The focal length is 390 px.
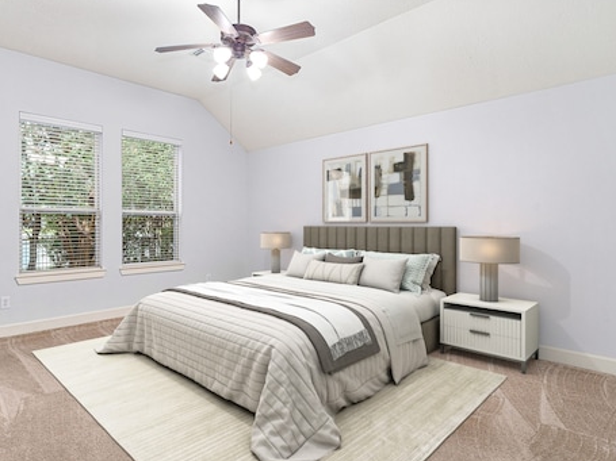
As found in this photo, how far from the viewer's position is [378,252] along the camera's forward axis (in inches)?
178

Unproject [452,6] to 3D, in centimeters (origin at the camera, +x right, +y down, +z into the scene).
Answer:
(111, -175, 314)

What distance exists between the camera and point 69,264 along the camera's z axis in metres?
4.25

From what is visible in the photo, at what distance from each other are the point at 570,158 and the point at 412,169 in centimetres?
139

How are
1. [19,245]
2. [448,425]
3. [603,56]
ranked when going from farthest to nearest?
1. [19,245]
2. [603,56]
3. [448,425]

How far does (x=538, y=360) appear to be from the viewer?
11.9 feet

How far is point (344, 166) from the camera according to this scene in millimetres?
4938

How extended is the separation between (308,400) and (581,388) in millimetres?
2157

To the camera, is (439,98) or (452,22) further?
(439,98)

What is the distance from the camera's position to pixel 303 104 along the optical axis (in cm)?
483

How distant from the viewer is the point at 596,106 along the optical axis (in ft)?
11.0

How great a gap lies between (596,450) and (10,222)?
16.4 ft

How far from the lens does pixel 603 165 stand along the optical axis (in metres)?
3.35

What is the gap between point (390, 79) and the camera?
13.3 feet

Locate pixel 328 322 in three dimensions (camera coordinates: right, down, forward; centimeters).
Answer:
(12, 60, 256)

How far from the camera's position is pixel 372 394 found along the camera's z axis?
2701 millimetres

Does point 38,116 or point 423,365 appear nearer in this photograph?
point 423,365

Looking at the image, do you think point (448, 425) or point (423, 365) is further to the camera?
point (423, 365)

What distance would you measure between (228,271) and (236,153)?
1845 millimetres

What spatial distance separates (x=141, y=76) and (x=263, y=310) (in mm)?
3414

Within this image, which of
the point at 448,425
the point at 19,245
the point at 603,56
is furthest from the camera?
the point at 19,245

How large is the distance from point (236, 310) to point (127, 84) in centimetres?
346

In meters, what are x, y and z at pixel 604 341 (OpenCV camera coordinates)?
(2.35, 0.89, 3.37)
